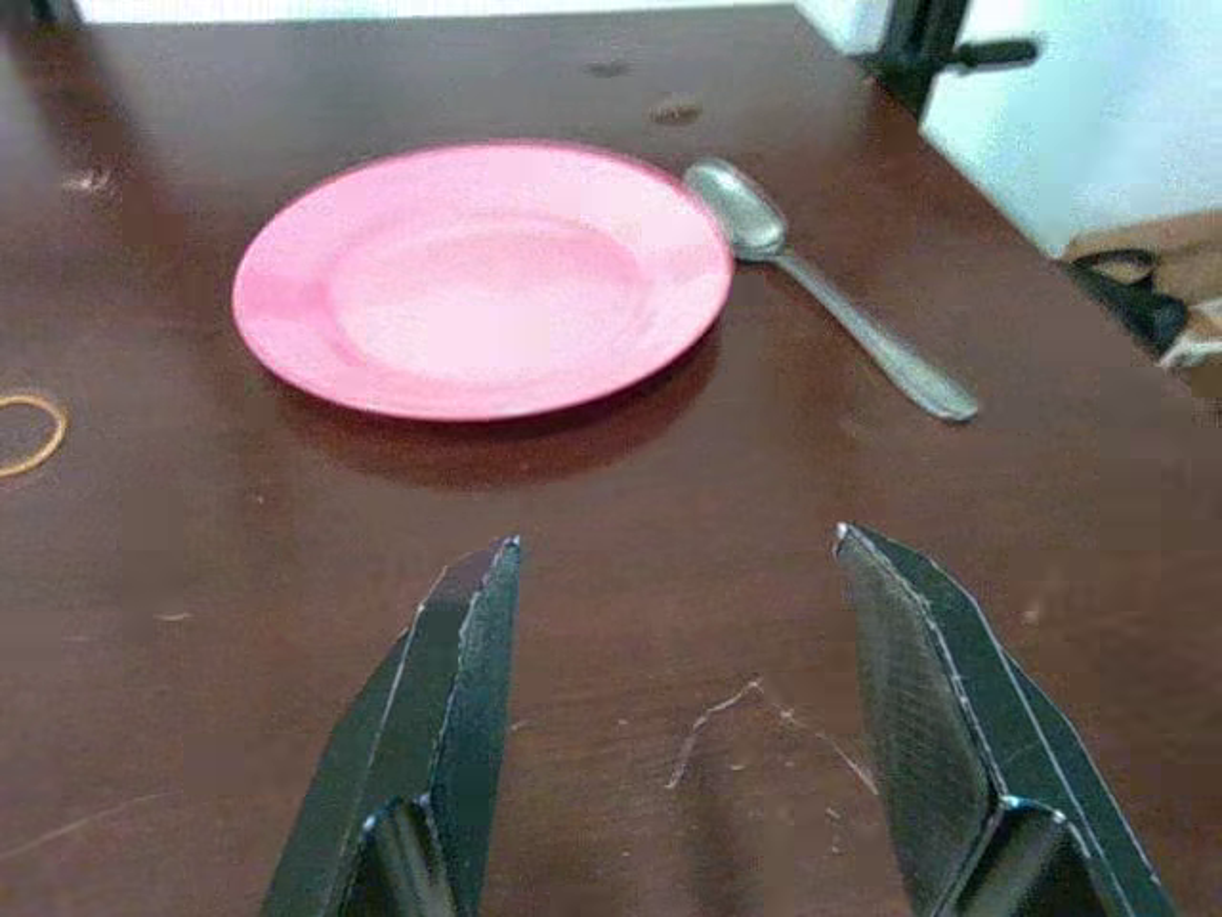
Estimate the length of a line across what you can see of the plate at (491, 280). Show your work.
Real size: about 20.0 cm
Edges: (233, 307), (729, 257)
Apparent size = sqrt((729 - 233)^2 + (307 - 257)^2) = 499 px
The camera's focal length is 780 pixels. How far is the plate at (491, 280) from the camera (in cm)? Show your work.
Distance from the camera = focal length * real size / apparent size = 780 * 20.0 / 499 = 31.3 cm
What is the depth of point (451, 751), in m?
0.073
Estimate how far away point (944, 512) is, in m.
0.246
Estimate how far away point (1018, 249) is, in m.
0.356
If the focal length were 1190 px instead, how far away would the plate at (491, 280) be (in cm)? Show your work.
Distance from the camera = focal length * real size / apparent size = 1190 * 20.0 / 499 = 47.7 cm
